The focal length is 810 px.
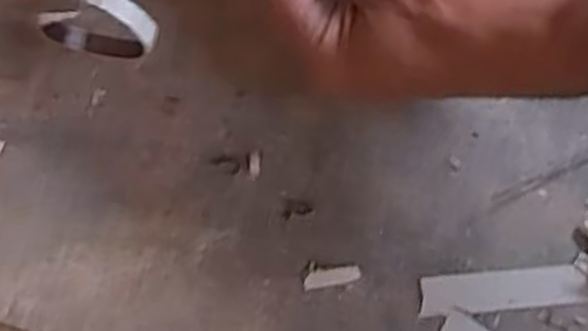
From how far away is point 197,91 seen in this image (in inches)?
17.82

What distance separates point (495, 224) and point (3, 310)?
246 millimetres

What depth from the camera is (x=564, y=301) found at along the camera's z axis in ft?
1.278

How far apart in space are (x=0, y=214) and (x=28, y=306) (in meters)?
0.052

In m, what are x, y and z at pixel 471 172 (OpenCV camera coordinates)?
(0.093, 0.004, 0.420)

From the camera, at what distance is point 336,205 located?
1.381 feet

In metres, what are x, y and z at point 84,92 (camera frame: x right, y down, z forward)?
(-0.114, -0.040, 0.461)

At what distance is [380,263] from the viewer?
40.6 centimetres

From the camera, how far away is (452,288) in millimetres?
397

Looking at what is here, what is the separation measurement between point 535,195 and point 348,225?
0.322 ft

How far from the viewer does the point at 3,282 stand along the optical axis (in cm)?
42.3

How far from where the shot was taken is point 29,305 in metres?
0.417

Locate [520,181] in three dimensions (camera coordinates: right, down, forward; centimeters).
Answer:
(11.8, 0.8, 41.5)

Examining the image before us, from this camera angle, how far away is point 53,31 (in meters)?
0.354

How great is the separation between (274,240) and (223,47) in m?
0.116

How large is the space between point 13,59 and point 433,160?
24.1 centimetres

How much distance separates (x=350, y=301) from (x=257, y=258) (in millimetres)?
52

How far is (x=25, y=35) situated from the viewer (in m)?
0.475
